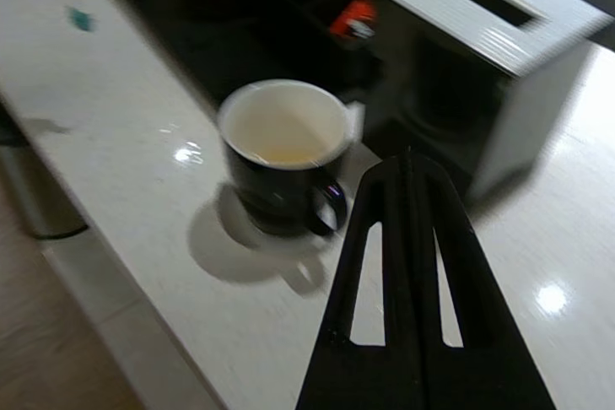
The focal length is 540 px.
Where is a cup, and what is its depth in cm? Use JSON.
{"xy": [283, 123], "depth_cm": 41.2}
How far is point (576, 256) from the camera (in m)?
0.452
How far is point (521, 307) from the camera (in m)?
0.415
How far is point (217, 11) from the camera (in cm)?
61.3
